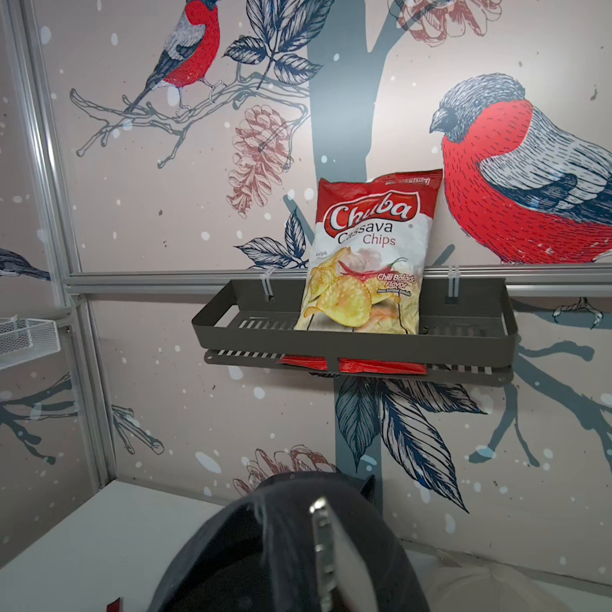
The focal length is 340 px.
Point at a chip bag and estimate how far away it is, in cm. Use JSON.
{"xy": [373, 226], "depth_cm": 45.0}
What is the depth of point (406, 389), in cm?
58.2
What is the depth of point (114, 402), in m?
0.78
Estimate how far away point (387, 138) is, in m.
0.51
